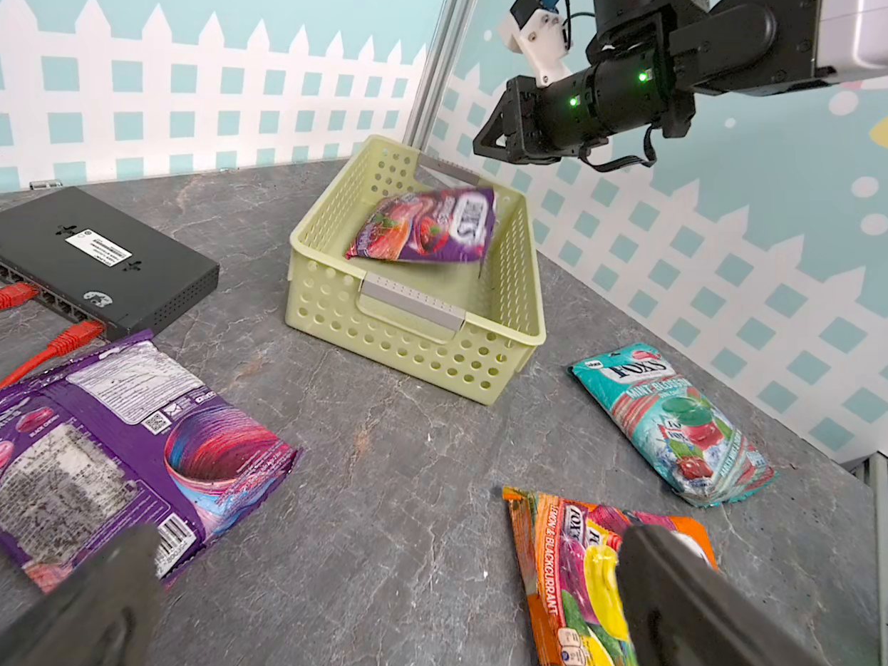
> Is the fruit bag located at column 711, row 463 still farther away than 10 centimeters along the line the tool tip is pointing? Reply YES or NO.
YES
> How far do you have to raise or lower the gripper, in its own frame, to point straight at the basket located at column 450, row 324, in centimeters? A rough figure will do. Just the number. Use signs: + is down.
+10
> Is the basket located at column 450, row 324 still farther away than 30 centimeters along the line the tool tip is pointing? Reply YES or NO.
NO
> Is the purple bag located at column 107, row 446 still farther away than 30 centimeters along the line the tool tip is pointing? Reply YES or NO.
NO
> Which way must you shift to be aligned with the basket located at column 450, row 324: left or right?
right
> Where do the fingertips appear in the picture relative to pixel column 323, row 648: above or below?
above
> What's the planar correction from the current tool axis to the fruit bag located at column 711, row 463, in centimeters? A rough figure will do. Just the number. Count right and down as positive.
(+27, +22)
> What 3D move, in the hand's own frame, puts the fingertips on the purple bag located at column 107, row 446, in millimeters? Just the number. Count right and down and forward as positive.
(-152, +105, +135)
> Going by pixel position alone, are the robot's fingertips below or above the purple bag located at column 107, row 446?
below
